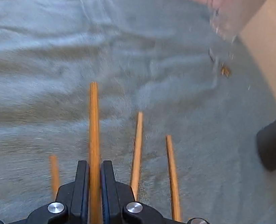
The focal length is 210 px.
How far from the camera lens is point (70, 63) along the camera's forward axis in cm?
21.8

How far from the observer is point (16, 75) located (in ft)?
0.598

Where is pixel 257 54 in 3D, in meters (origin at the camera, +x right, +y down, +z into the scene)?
(0.386, -0.174, 0.555)

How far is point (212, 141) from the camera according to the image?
0.254 m

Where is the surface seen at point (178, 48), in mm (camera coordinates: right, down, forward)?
(69, -102, 319)

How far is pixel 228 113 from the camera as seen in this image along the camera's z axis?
11.67 inches

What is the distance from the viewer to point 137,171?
0.185m

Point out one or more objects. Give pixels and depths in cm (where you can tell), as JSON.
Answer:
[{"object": "clear glass mug", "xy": [236, 7]}, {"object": "light blue-grey cloth", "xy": [16, 64], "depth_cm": 18.8}]

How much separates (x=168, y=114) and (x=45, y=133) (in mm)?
139

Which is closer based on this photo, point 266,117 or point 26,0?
point 26,0

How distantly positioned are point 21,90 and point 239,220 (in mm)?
298

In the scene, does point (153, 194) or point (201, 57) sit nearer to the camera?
point (153, 194)

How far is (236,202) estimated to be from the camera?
227mm

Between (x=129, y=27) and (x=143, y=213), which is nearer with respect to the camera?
(x=143, y=213)

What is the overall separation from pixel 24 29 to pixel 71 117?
136 mm

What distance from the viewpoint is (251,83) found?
383 millimetres

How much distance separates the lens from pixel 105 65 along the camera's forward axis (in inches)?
9.30

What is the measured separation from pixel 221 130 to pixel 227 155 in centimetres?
3.6
